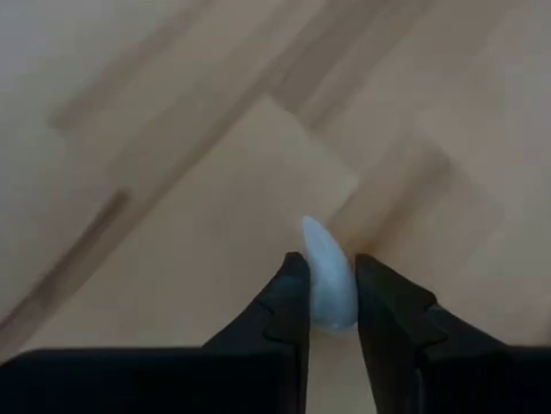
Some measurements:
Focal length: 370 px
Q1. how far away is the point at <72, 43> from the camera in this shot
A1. 11.5 cm

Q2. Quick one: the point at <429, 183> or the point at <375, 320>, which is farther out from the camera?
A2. the point at <429, 183>

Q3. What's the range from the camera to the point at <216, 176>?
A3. 11.7 cm

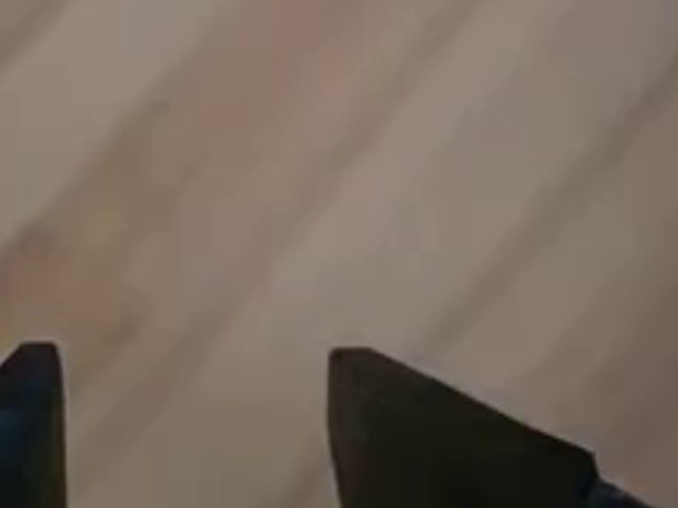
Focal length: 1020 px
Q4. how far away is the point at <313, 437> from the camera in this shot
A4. 18.0 cm

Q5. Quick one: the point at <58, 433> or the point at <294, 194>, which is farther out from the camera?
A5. the point at <294, 194>

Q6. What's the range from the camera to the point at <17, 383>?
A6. 9.1 cm

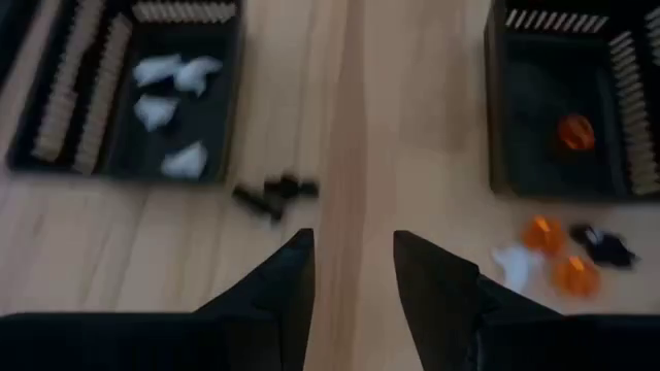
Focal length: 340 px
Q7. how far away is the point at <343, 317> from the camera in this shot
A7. 19.8 cm

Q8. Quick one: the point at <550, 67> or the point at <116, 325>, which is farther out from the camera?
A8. the point at <550, 67>

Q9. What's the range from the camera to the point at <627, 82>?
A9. 22.7 cm

